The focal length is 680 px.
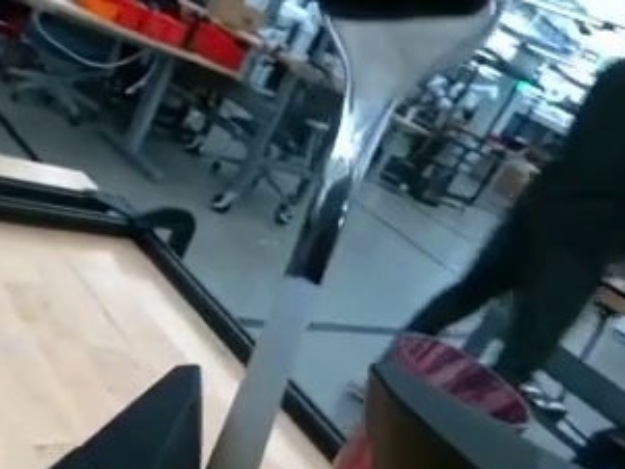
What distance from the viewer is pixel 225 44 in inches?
149.71

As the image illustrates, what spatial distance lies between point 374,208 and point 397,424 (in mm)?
5931

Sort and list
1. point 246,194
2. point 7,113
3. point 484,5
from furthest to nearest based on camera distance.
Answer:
point 246,194, point 7,113, point 484,5

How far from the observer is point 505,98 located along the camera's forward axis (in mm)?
5673

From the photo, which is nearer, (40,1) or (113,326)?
(113,326)

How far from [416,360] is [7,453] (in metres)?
0.268

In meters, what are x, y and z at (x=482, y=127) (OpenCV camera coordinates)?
(1.364, -0.868, 5.821)

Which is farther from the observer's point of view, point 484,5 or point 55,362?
point 55,362

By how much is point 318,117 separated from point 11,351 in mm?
3881

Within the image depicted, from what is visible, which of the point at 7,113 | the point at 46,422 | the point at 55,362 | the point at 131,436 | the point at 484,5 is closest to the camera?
the point at 131,436

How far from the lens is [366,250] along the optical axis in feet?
15.972

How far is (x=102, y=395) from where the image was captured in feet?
1.595

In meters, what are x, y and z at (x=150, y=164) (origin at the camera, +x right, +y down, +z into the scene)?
(-0.985, -0.418, 3.979)

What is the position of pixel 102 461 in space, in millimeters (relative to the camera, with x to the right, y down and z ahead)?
(-22, 24, 66)

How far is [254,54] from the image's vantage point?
392.7cm

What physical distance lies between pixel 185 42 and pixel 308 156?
108.3 centimetres

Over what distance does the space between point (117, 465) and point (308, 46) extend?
3.858 metres

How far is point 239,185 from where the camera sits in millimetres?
4093

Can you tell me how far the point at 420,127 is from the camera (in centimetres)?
640.7

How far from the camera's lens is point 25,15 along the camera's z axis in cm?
355.1

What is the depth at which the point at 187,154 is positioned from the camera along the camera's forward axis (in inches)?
183.21

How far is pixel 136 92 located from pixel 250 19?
0.808 meters

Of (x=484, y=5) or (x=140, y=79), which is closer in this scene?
(x=484, y=5)
